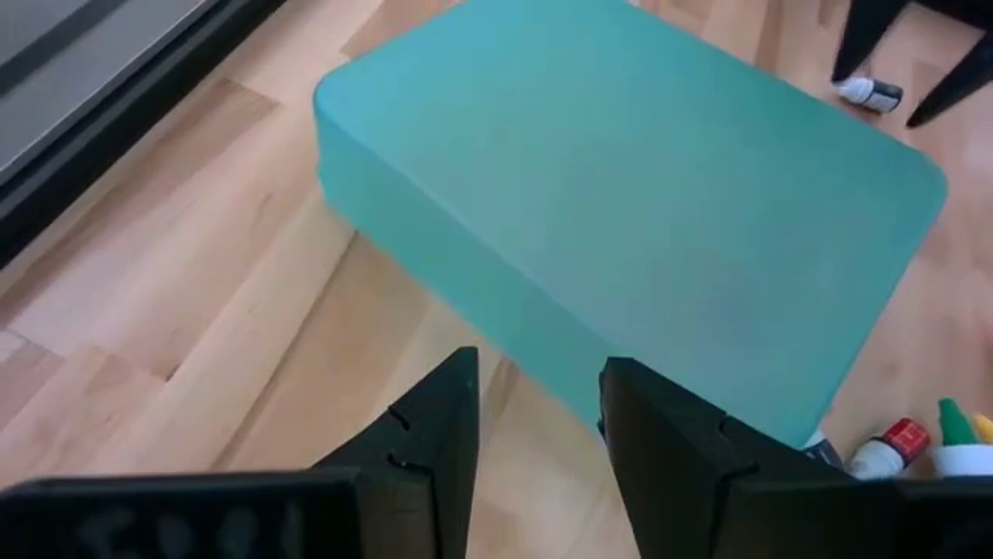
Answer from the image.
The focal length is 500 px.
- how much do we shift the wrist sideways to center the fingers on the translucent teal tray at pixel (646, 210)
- 0.050 m to the right, approximately.
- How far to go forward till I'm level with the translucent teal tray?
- Roughly 0.112 m.
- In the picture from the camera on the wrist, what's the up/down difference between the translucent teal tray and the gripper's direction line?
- Nudge it 0.013 m up.
